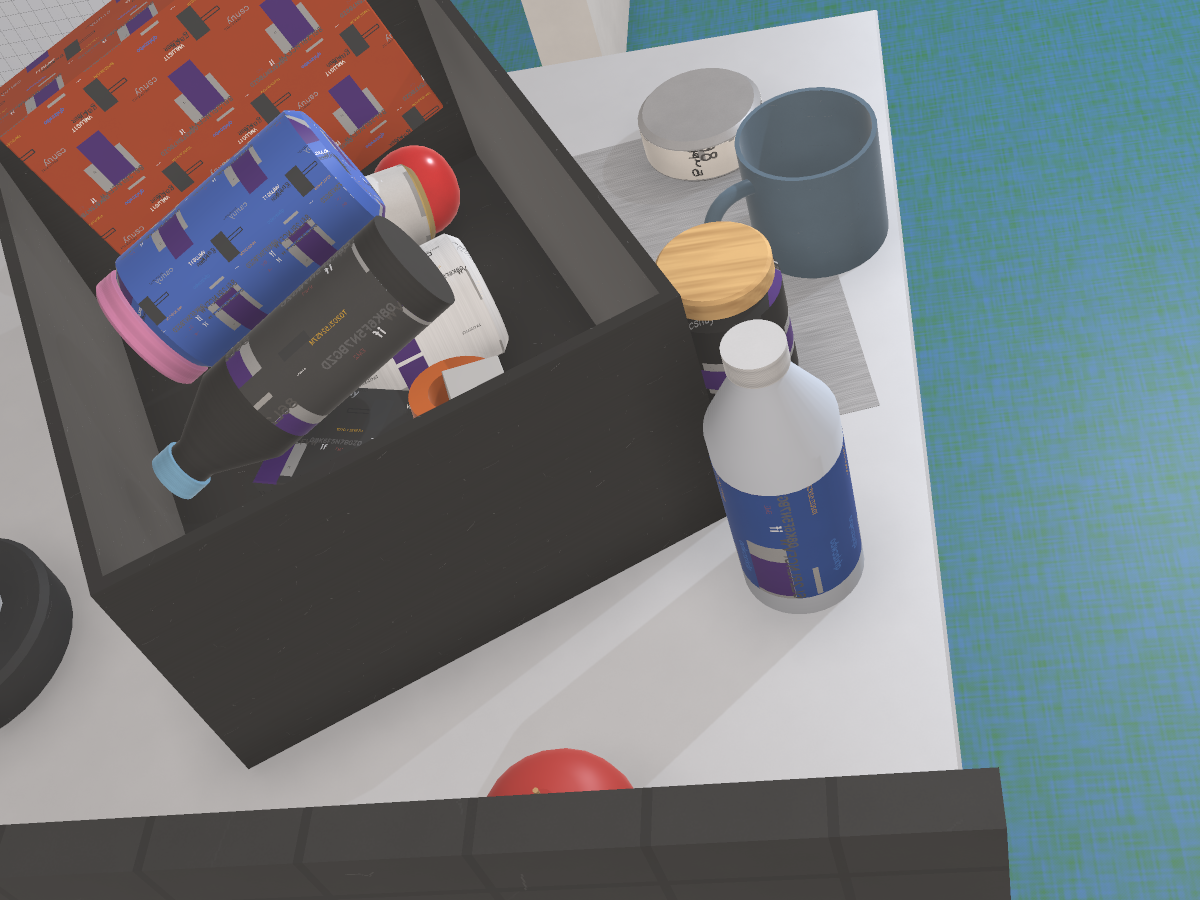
depth order the jar at (237, 247) vs the bottle at (783, 474) - farther = jar
d(the bottle at (783, 474), the spot at (118, 297)) (inches) = 15
the mug at (819, 206) depth value (inches) = 34
